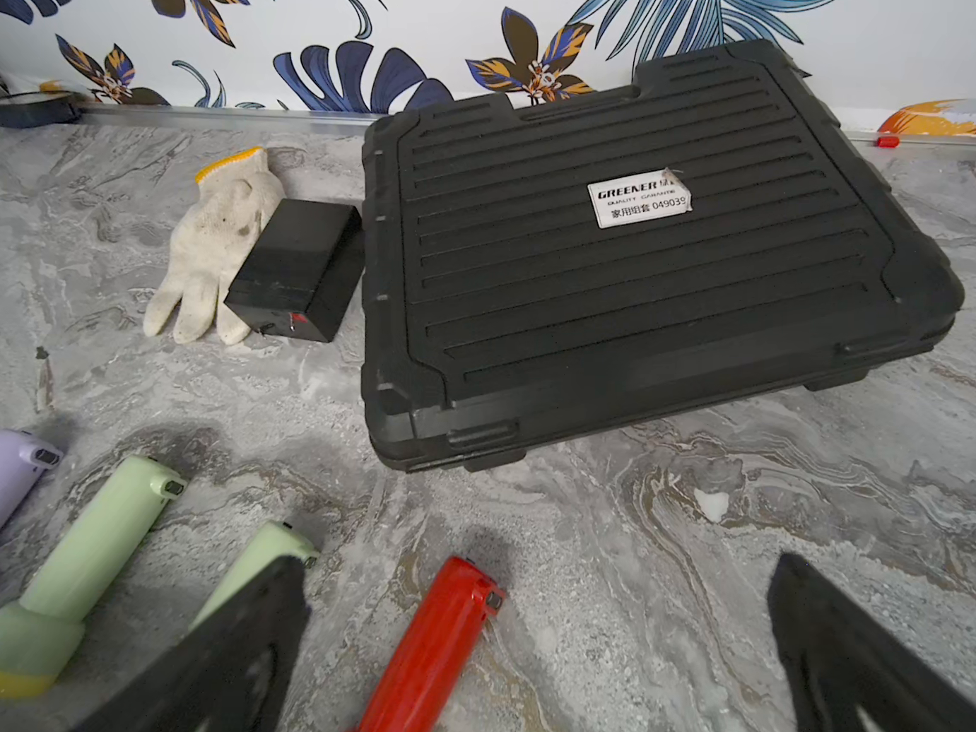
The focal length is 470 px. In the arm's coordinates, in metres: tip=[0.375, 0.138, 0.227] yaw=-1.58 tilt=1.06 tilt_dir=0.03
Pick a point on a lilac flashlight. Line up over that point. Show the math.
Lilac flashlight: at (3, 489)
Where the gripper would land: (563, 631)
Gap right in the picture ≈ -0.376 m
Gap up in the picture ≈ 0.071 m
Picture right, in the arm's axes = (cos(yaw), sin(yaw)) = (cos(-1.58), sin(-1.58)) = (-0.009, -1.000)
Picture up, in the arm's axes = (-sin(yaw), cos(yaw)) = (1.000, -0.009)
Move = gap right × picture right + gap up × picture up = -0.376 × (-0.009, -1.000) + 0.071 × (1.000, -0.009) = (0.074, 0.375) m
Target = tip + move = (0.375, 0.138) + (0.074, 0.375) = (0.449, 0.513) m
Distance to move = √(0.074² + 0.375²) = 0.382 m
Lined up already (within 0.02 m)? 0.382 ≥ 0.02, so no
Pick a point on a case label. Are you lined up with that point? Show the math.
Case label: at (639, 197)
Where the gripper would land: (563, 631)
Gap right in the picture ≈ 0.058 m
Gap up in the picture ≈ 0.237 m
Picture right, in the arm's axes = (cos(yaw), sin(yaw)) = (cos(-1.58), sin(-1.58)) = (-0.009, -1.000)
Picture up, in the arm's axes = (-sin(yaw), cos(yaw)) = (1.000, -0.009)
Move = gap right × picture right + gap up × picture up = 0.058 × (-0.009, -1.000) + 0.237 × (1.000, -0.009) = (0.236, -0.060) m
Target = tip + move = (0.375, 0.138) + (0.236, -0.060) = (0.611, 0.078) m
Distance to move = √(0.236² + (-0.060)²) = 0.244 m
Lined up (within 0.02 m)? 0.244 ≥ 0.02, so no
